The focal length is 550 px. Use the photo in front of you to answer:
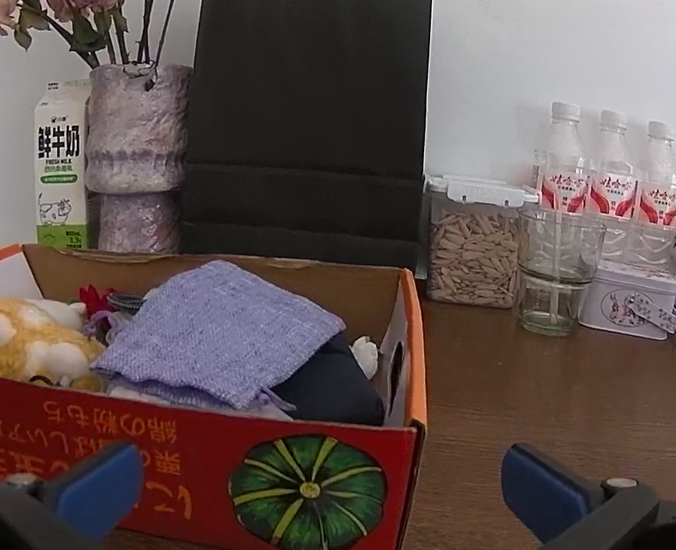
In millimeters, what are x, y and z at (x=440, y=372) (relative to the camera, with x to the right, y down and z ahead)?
(78, 73, 412)

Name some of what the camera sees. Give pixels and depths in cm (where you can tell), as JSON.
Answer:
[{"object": "glass", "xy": [554, 268]}, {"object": "yellow plush toy", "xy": [24, 342], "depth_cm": 27.7}, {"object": "dark cloth", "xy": [338, 381], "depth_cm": 30.6}, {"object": "lilac knit pouch", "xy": [218, 336], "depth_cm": 28.6}]

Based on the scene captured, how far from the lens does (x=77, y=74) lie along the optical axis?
700mm

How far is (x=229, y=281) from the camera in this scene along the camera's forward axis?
34.2 cm

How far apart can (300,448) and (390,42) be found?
0.447 meters

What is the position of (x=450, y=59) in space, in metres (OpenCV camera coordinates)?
(0.135, -0.259, 0.622)

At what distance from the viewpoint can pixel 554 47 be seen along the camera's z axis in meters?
0.596

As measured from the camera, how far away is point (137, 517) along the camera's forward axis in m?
0.212

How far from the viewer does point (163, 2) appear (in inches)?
23.89

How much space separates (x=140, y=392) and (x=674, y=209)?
0.600 m

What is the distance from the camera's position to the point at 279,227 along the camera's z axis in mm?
586

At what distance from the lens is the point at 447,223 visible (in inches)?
22.07

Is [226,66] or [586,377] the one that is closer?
[586,377]

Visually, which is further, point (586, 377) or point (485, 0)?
point (485, 0)

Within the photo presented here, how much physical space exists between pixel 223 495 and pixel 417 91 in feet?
1.423

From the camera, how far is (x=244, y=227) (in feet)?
1.942

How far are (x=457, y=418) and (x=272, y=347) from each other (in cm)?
13.5

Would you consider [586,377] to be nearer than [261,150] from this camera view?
Yes
